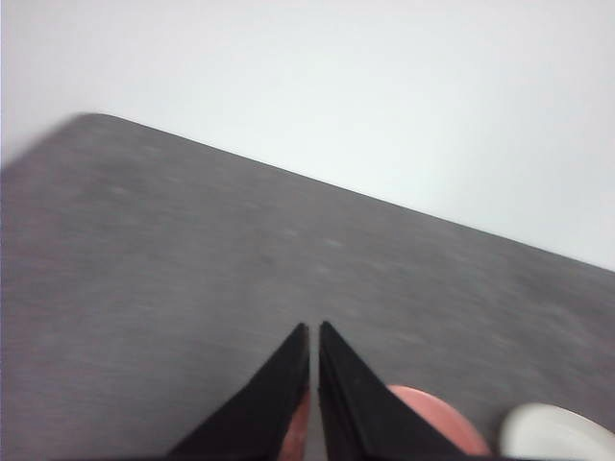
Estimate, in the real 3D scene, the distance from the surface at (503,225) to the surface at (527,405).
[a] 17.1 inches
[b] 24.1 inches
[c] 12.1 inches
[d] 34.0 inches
a
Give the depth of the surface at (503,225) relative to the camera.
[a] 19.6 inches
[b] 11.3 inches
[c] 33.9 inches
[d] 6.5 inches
c
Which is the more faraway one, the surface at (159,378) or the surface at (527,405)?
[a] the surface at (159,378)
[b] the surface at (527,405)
b
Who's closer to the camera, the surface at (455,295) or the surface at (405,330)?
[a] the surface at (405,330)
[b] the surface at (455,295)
a
